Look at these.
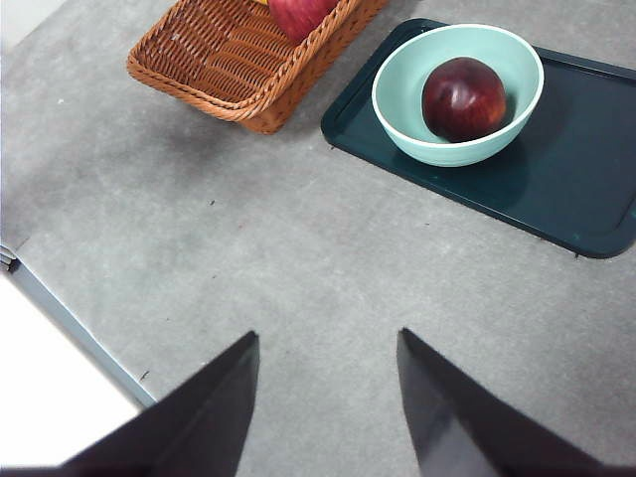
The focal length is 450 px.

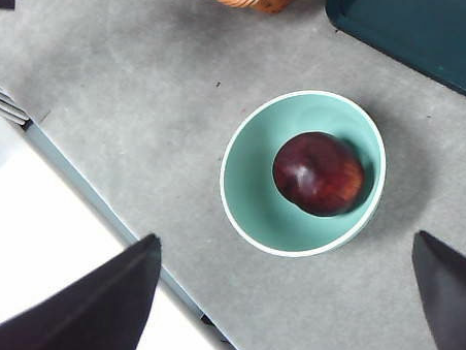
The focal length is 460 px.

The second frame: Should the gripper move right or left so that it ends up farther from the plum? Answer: left
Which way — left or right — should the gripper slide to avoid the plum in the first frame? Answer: left
